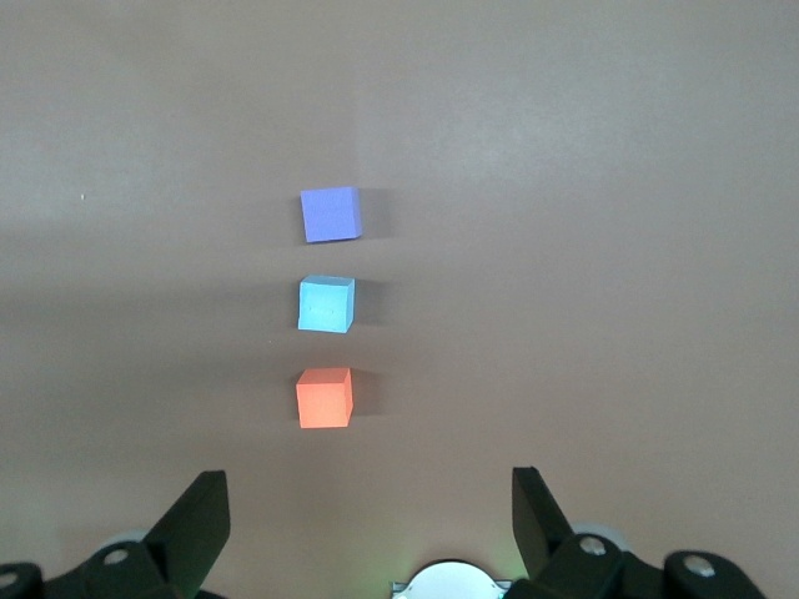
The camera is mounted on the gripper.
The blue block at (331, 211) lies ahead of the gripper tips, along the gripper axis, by 43 centimeters.
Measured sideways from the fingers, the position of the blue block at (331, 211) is 7 centimeters left.
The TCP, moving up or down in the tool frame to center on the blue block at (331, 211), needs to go 12 centimeters up.
